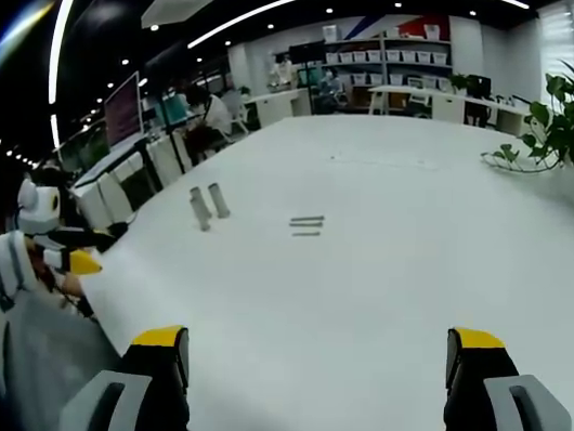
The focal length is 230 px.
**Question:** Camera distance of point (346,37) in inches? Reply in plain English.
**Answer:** Around 160.0 inches.

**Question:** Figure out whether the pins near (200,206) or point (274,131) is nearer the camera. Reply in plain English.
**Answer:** The pins near (200,206) is nearer.

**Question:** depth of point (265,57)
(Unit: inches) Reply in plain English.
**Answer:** About 195.4 inches.

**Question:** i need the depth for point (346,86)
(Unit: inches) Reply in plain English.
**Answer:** The depth is 178.0 inches.

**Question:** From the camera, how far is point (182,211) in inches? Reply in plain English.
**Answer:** Approximately 19.2 inches.

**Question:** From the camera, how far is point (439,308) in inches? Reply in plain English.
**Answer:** I'd estimate 7.4 inches.

